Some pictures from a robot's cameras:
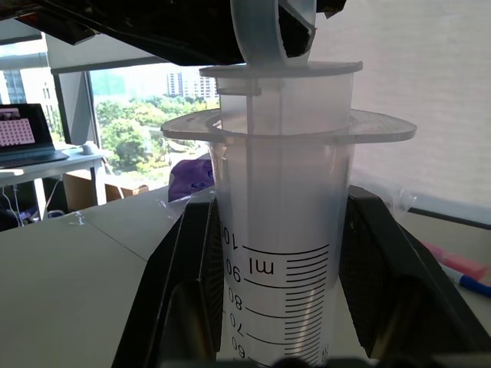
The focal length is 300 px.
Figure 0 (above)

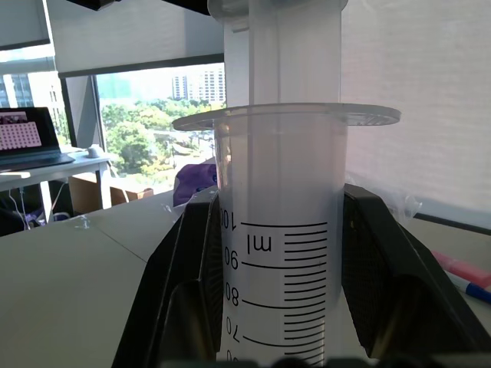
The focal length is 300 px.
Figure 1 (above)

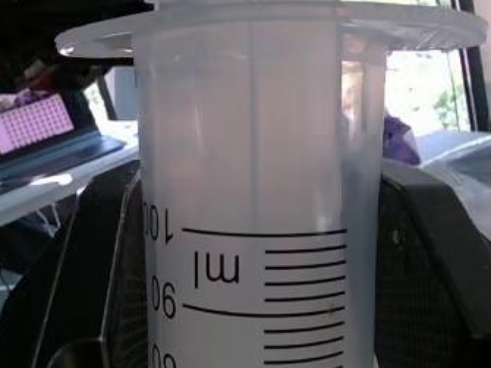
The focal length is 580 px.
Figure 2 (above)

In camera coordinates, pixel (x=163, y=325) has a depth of 3 inches.
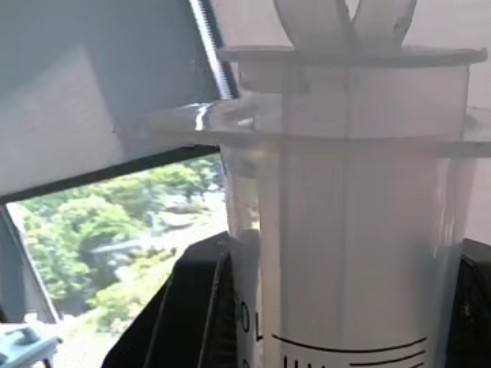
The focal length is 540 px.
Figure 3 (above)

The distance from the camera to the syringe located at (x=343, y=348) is 3 inches.
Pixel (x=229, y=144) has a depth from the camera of 3 inches.
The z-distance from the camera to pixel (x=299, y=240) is 3 inches.
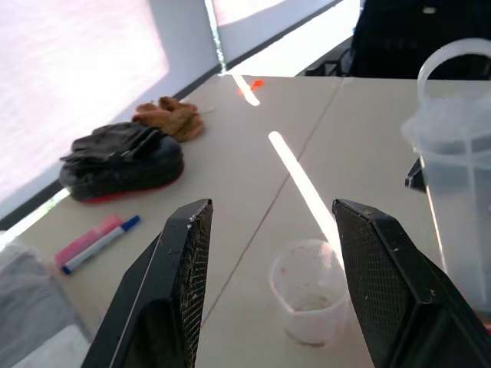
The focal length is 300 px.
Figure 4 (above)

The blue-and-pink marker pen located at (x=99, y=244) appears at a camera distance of 18 inches.
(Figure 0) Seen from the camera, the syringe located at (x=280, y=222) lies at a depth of 3 inches.
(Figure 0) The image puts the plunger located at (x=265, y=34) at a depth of 2 inches.
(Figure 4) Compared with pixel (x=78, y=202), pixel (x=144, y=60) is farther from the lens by 13 inches.
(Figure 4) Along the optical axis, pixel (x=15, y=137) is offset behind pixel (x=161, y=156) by 5 inches.
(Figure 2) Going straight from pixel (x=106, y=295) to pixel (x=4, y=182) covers 45 inches.
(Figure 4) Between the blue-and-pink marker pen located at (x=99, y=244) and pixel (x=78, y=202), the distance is 6 inches.
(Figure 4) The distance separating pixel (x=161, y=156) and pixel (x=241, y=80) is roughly 17 inches.
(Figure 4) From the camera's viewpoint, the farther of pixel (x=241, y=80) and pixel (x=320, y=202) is pixel (x=241, y=80).
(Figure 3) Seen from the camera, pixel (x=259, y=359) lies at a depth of 3 inches.
